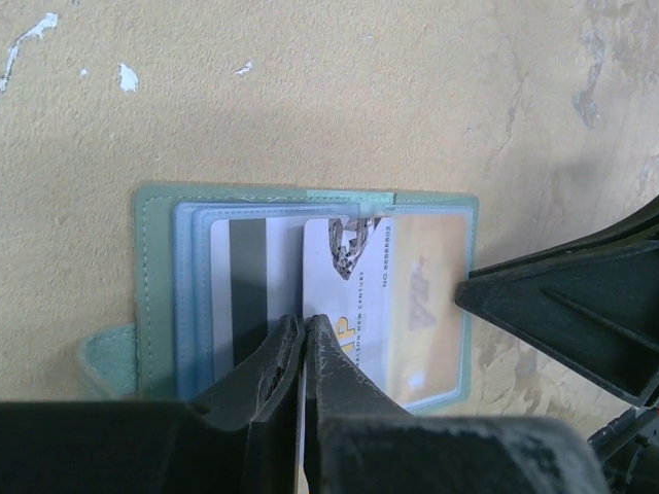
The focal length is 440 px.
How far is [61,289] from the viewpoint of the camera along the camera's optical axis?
120 millimetres

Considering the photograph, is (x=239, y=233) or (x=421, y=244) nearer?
(x=239, y=233)

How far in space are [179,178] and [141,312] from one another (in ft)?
0.138

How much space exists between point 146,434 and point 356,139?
6.07 inches

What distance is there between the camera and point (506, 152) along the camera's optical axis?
0.762 feet

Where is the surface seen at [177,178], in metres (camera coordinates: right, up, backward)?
(-0.046, 0.021, -0.135)

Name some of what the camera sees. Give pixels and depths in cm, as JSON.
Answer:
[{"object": "card holder", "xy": [152, 298], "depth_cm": 13.4}, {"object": "credit card", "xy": [352, 293], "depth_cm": 17.1}]

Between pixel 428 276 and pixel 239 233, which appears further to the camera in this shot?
pixel 428 276

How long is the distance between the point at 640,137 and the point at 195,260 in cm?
34.9

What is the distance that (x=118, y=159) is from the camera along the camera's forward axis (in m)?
0.124

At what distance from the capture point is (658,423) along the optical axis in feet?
1.325

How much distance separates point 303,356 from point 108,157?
0.077 meters

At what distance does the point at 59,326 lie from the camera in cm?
12.0

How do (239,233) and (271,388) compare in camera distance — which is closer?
(271,388)

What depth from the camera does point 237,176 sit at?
146 mm

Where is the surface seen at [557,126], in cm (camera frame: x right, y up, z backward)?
(13.4, 7.1, -26.0)

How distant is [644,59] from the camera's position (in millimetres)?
319

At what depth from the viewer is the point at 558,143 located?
0.263 metres
